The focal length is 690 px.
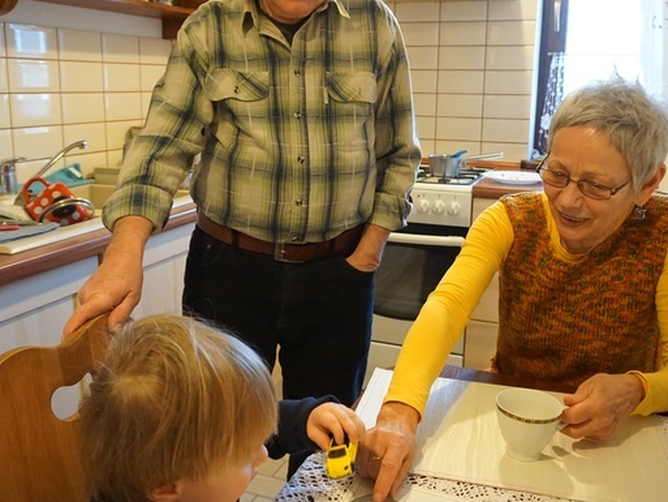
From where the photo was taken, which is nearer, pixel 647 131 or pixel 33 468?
pixel 33 468

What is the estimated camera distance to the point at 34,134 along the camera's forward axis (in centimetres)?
220

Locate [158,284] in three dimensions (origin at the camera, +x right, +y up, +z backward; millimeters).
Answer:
(-534, -102, -2116)

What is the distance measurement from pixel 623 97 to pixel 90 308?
2.90 ft

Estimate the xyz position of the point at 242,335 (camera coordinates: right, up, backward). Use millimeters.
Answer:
(-191, -176, -1461)

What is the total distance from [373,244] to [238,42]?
50 centimetres

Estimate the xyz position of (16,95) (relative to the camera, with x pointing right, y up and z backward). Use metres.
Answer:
(-0.98, 0.48, -2.11)

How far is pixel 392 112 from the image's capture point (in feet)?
5.05

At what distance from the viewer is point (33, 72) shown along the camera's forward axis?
2165mm

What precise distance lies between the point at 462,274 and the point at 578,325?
0.22 meters

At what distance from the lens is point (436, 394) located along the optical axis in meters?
1.09

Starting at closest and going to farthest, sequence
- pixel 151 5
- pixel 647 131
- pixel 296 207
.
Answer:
pixel 647 131 < pixel 296 207 < pixel 151 5

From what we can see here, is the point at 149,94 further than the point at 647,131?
Yes

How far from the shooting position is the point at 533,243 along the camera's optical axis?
48.9 inches

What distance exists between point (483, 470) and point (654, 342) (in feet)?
1.76

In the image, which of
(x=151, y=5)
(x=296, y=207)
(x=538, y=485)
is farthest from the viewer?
(x=151, y=5)

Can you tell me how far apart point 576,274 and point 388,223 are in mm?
428

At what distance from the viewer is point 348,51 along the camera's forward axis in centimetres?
143

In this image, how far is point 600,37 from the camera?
115 inches

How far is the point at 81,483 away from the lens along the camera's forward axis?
0.94m

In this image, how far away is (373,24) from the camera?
1.46 m

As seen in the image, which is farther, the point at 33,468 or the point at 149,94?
the point at 149,94

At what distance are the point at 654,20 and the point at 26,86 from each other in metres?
2.34
